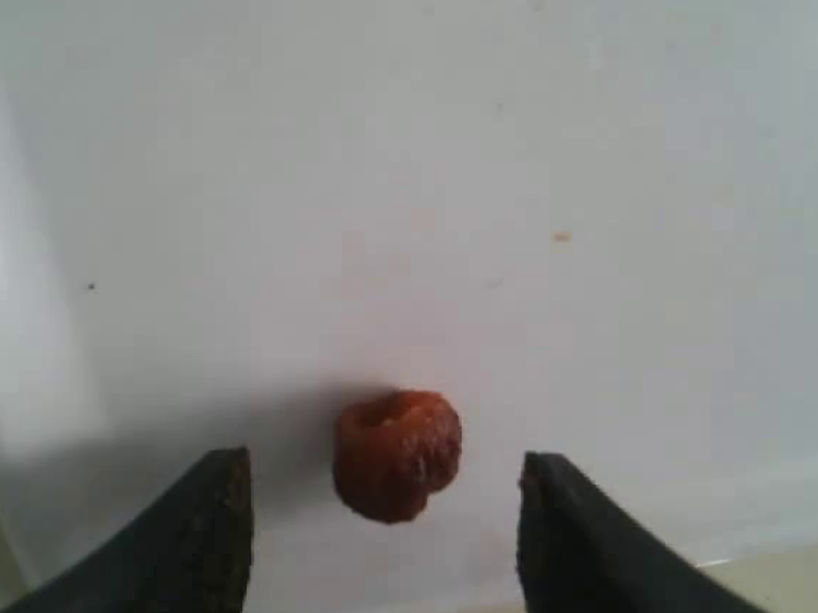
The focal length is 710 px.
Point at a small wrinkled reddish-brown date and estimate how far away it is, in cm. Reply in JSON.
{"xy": [398, 440], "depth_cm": 11.9}
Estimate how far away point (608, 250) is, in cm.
13.0
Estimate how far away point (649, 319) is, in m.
0.14
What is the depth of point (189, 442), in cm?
13.3
